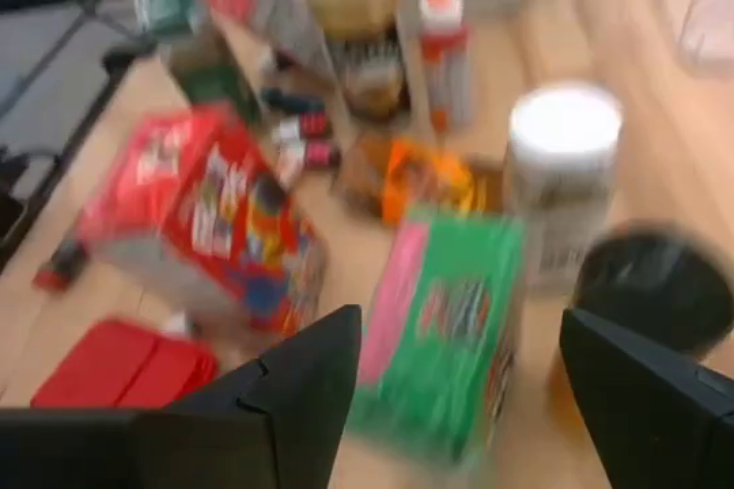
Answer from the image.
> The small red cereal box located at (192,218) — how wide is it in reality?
I'd put it at 0.078 m.
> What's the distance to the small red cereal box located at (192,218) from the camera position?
Roughly 0.172 m.
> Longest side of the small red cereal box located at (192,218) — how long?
It's 0.124 m long.
